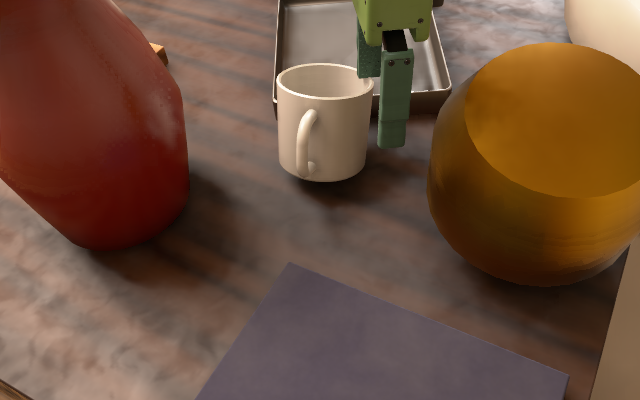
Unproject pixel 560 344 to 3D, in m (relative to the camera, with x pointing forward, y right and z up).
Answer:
(0.482, 0.193, -0.116)

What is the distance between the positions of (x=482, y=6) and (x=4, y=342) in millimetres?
698

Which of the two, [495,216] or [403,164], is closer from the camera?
[495,216]

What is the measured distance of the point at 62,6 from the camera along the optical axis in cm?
43.1

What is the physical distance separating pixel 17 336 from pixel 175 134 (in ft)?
0.741

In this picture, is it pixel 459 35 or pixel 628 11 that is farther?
pixel 459 35

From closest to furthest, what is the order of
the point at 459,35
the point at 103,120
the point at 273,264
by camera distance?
the point at 103,120 < the point at 273,264 < the point at 459,35

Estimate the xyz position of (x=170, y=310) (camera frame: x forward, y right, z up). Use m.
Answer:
(0.533, -0.133, -0.098)

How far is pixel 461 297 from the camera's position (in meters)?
0.518

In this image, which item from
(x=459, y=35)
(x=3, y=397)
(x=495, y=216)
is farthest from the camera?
(x=3, y=397)

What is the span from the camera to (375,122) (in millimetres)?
678

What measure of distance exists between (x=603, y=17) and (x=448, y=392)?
1.471ft

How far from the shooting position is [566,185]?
40.2cm

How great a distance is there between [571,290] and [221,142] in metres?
0.392

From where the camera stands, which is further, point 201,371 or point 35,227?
point 35,227

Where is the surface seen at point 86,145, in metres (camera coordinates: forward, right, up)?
(0.474, -0.185, 0.043)

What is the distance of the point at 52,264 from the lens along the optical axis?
0.579 metres

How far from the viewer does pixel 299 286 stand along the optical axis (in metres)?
0.506

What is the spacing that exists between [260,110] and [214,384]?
35.5 cm

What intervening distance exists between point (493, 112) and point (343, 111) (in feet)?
0.511

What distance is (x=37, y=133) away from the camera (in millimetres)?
461

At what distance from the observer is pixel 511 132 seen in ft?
1.391

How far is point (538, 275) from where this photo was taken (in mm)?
466
